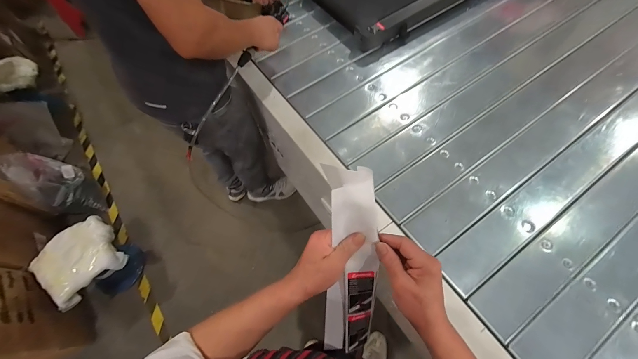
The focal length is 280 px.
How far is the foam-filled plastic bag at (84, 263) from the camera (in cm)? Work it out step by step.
Opposite edges: (41, 287), (113, 230)
Real size ≈ 36.2 cm
Size in the image = √((113 - 41)² + (287 - 230)²) = 92 px
Distance from the camera = focal length · real size / size in the image = 280 · 36.2 / 92 = 110.2 cm
